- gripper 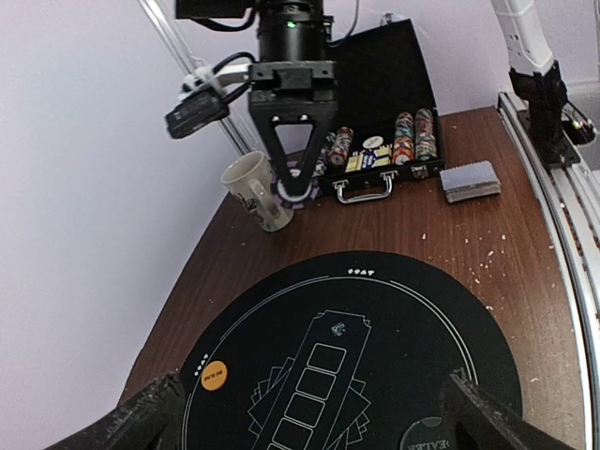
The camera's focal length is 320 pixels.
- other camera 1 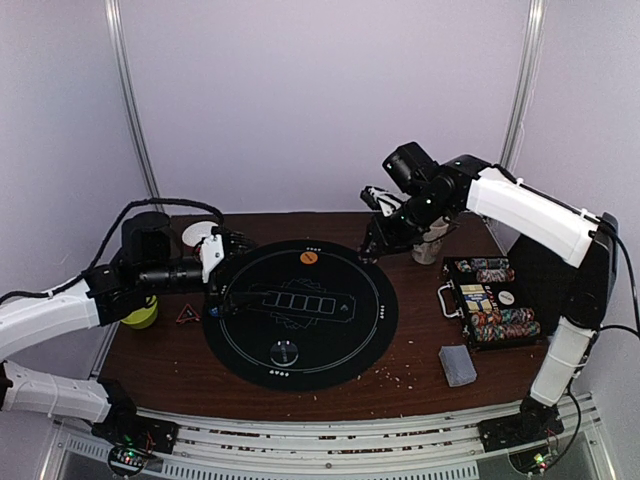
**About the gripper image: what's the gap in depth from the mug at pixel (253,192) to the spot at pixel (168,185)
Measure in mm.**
137 mm

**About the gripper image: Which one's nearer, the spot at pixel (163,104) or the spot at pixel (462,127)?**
The spot at pixel (462,127)

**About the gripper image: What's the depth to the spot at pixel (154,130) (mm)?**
655 mm

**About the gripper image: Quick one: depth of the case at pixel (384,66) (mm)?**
609 mm

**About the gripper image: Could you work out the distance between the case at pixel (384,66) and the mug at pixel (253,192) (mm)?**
399 mm

